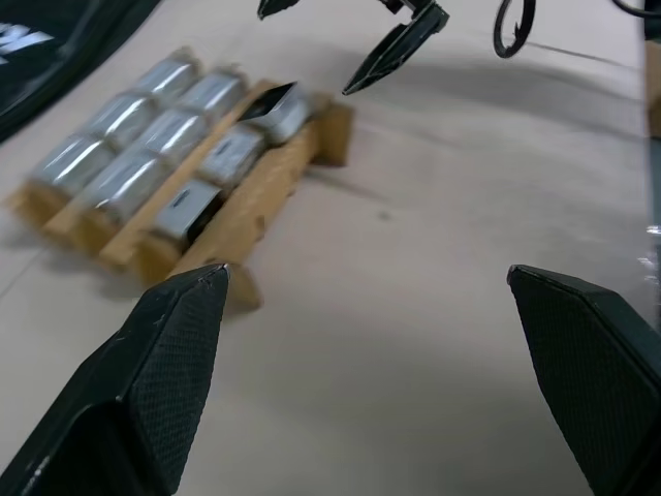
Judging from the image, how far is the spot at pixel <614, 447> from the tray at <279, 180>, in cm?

Around 22.6 centimetres

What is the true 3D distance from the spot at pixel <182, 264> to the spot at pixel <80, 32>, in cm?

Around 27.9 centimetres

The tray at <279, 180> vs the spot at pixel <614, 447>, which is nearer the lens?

The spot at pixel <614, 447>

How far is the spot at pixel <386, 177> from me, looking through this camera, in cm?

Around 30.0 centimetres

